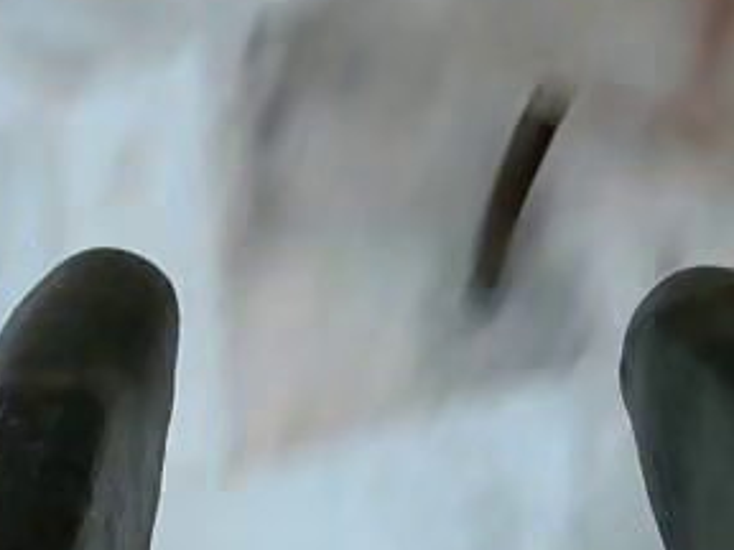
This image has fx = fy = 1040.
camera depth of the spot at pixel (154, 273) (centimeters): 10.5
camera range to the spot at pixel (638, 260) (centimeters): 69.7
viewer distance to the spot at pixel (544, 355) (centimeters): 69.0
3D dist the spot at pixel (638, 260) to the spot at pixel (691, 289) (centimeters): 61.7
depth of the spot at pixel (691, 289) (centimeters): 9.8
the spot at pixel (350, 477) observed depth (centimeters): 68.9
